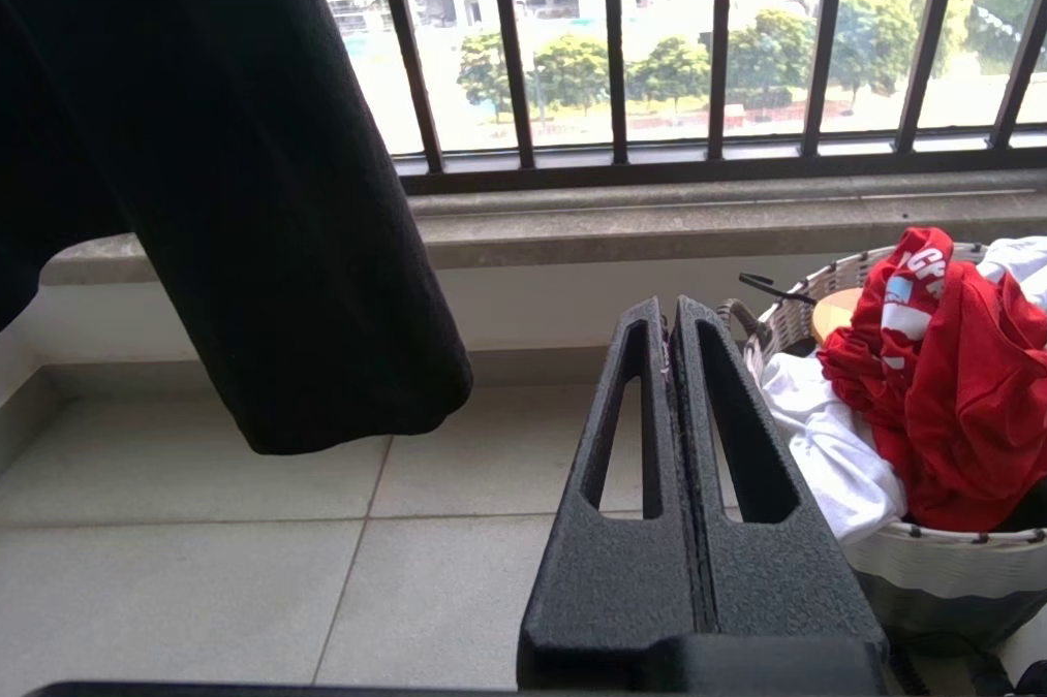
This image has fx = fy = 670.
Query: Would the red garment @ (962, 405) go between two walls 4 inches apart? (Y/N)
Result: N
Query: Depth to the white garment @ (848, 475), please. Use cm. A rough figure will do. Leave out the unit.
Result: 50
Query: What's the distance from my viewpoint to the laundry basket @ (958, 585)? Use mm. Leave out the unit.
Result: 525
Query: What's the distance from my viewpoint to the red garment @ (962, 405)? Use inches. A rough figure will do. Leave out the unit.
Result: 18
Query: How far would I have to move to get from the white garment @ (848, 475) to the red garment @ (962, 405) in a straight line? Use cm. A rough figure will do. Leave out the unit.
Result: 9
